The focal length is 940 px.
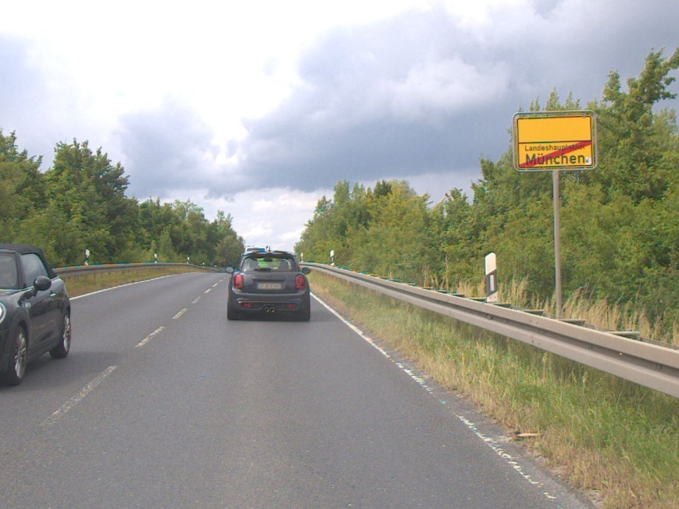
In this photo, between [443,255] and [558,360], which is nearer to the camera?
[558,360]

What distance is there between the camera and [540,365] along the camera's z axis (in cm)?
997

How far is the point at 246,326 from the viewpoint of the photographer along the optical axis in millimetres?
18155

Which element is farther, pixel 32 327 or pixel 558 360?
pixel 32 327

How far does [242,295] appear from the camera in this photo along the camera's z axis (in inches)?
736

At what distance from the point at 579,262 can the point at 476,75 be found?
6067 millimetres

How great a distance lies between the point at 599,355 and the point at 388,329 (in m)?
8.34

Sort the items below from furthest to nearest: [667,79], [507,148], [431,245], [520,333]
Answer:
[431,245] → [667,79] → [507,148] → [520,333]

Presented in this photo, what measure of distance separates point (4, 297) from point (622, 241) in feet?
32.3

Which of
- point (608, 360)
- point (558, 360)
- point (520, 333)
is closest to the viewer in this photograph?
point (608, 360)

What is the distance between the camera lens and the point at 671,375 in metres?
6.52

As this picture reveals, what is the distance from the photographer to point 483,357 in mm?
11129

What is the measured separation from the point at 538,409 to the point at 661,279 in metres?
8.87

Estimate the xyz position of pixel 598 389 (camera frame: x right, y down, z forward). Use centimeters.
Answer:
(218, 109, 815)

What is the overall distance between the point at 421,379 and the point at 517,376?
4.95 ft

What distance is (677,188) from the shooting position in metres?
15.7

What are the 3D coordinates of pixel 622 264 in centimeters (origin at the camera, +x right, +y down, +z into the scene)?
(452, 15, 1541)

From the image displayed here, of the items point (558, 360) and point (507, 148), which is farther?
point (507, 148)

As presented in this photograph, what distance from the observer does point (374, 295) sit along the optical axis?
78.2 ft

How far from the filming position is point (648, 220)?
15884 millimetres

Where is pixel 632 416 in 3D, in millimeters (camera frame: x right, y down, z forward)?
(2193, 1162, 7275)

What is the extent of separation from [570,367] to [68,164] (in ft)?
184

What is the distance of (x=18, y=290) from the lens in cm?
1061
